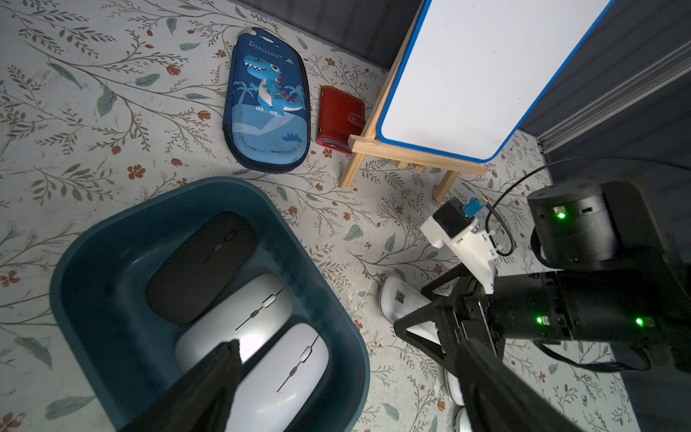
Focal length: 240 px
<question>State the lateral offset of the blue dinosaur case at [267, 98] with respect to the gripper tips.</question>
<answer>Left: 10.2 cm.</answer>
<question>What up/down adjustment of the end effector, in its own frame, centers it on the blue dinosaur case at [267, 98]?</question>
<answer>Up: 7.3 cm.</answer>
<question>How far across, left or right, is the black mouse at [190, 279] from the jaws?</question>
<answer>Left: 14.3 cm.</answer>
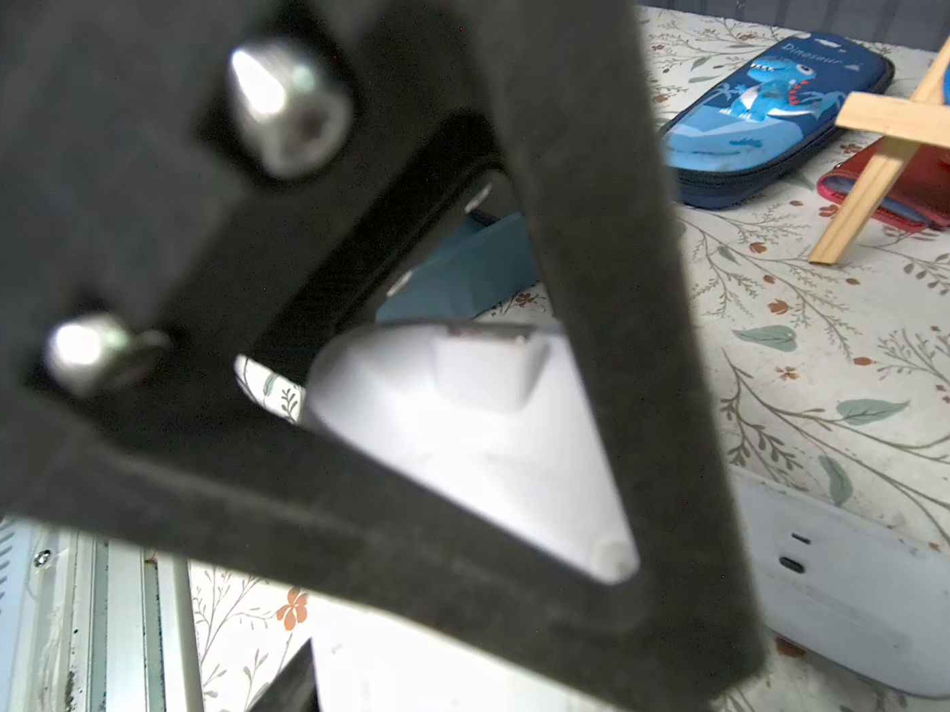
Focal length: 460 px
<question>State the lateral offset of the dinosaur case at [758, 122] with respect to the gripper tips.</question>
<answer>Right: 19.9 cm.</answer>
<question>What up/down adjustment of the end effector, in its own frame, centers it on the dinosaur case at [758, 122]?</question>
<answer>Up: 10.8 cm.</answer>
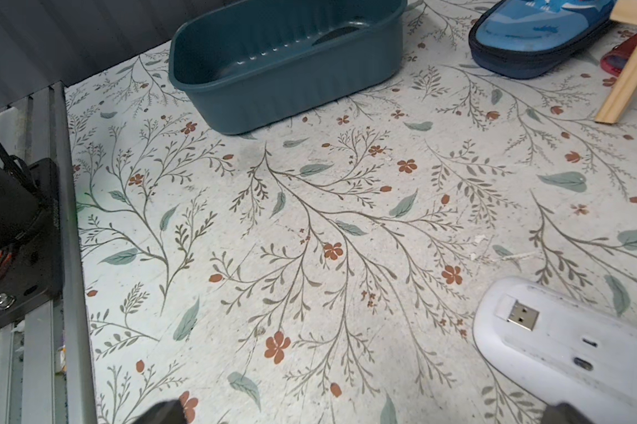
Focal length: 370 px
<question>State the lateral offset of the dinosaur case at [551, 17] with respect to the gripper tips.</question>
<answer>Right: 17.2 cm.</answer>
<question>What up/down adjustment of the end effector, in its own frame, centers it on the dinosaur case at [551, 17]?</question>
<answer>Up: 8.2 cm.</answer>
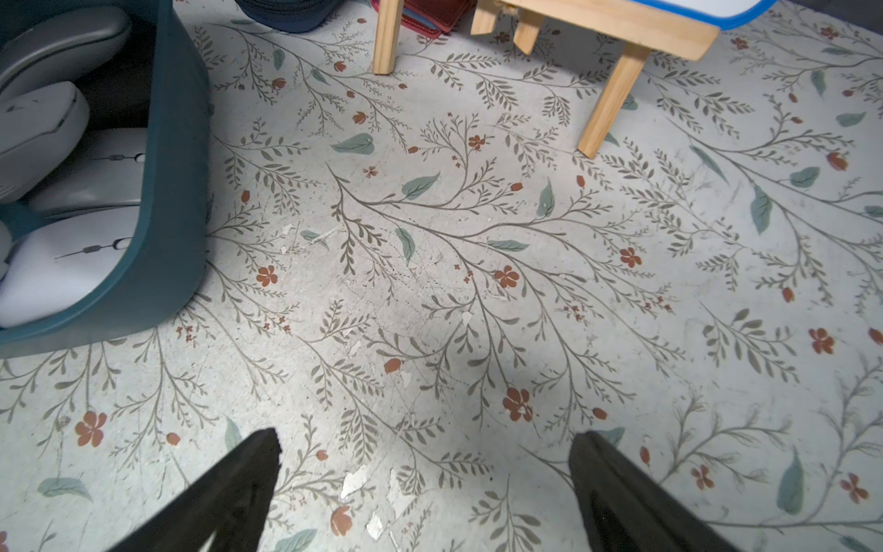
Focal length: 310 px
<question>State the lateral offset of the white mouse at [62, 259] with respect to the gripper tips.</question>
<answer>Left: 21.0 cm.</answer>
<question>What up/down adjustment of the end effector, in its own frame, centers it on the dark teal storage box at [154, 278]?</question>
<answer>Up: 1.4 cm.</answer>
